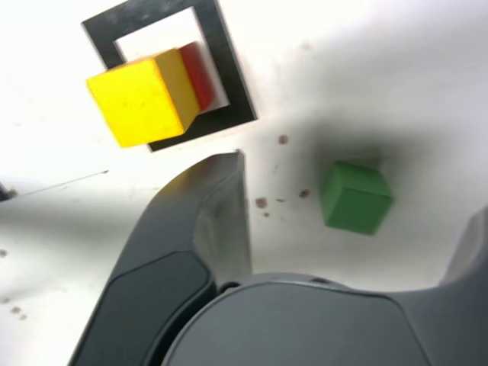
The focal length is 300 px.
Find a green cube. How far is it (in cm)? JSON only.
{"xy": [354, 197], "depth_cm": 21.9}
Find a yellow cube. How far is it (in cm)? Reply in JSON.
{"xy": [142, 97], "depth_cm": 15.0}
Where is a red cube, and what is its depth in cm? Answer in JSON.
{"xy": [199, 75], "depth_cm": 20.1}
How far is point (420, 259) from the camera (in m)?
0.296
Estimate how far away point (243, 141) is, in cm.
24.6
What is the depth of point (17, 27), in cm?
21.5
